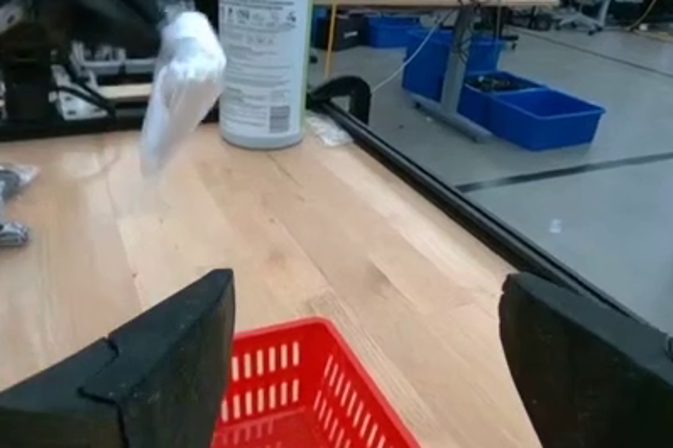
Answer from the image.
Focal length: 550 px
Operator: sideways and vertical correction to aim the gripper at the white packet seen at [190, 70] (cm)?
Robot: left: 7.5 centimetres, then up: 1.7 centimetres
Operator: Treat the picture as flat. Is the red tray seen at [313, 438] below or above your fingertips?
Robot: below
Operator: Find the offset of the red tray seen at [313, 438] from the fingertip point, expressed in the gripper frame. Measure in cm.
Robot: left: 0.9 centimetres, then down: 17.4 centimetres, then forward: 13.8 centimetres
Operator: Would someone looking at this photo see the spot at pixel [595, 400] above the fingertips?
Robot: no
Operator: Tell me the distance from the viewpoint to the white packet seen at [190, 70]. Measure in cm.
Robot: 29.0 centimetres
